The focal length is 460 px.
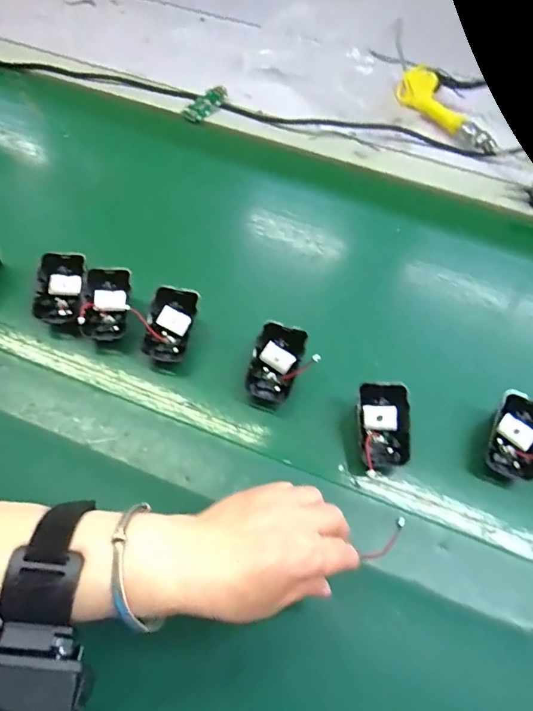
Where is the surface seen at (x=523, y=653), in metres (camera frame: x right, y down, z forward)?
(0.185, 0.215, 0.333)

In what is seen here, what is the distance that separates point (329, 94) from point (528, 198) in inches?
13.56

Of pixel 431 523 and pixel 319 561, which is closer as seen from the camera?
pixel 319 561

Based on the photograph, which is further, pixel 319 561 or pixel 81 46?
pixel 81 46

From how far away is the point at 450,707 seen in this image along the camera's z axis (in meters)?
0.312

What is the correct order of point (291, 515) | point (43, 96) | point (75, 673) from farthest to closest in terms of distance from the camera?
1. point (43, 96)
2. point (291, 515)
3. point (75, 673)

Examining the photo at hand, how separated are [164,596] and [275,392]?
20.9 centimetres

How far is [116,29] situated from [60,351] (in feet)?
2.138

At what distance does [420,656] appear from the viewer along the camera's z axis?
1.073ft

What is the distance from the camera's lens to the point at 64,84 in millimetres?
646

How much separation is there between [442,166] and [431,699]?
22.32 inches

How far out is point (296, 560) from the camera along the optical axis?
258 mm

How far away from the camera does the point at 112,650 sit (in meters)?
0.321

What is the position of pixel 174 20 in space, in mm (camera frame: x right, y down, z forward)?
(-154, -564, 780)

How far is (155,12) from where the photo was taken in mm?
780

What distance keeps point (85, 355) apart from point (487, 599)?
1.302ft

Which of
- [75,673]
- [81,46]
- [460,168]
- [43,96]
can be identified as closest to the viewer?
[75,673]

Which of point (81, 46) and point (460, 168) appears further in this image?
point (81, 46)

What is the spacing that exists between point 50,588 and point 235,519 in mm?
101

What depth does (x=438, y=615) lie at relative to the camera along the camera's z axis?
342 mm

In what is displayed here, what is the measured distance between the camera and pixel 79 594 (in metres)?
0.234

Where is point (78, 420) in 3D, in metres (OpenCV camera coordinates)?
(-0.164, 0.057, 0.405)

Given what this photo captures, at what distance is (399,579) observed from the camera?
0.350 m
